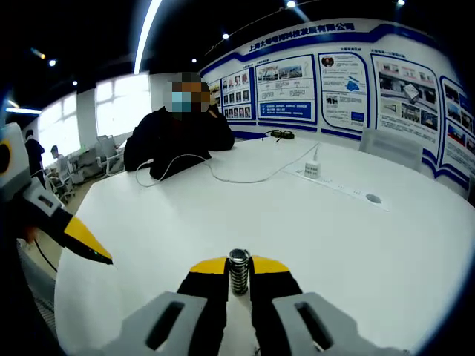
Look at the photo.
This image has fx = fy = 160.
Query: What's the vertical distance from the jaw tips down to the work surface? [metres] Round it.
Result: 0.04 meters
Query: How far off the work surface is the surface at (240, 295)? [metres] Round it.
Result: 0.00 meters
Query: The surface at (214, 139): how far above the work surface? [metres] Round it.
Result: 0.05 meters
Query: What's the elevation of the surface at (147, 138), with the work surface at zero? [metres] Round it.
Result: 0.11 meters
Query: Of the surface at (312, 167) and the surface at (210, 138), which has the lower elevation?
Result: the surface at (312, 167)
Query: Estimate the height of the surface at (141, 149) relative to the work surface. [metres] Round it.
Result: 0.07 meters
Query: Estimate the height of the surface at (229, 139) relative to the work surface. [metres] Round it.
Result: 0.05 meters
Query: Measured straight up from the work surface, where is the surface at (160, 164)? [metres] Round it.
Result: 0.04 meters
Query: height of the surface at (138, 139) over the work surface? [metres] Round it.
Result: 0.11 meters
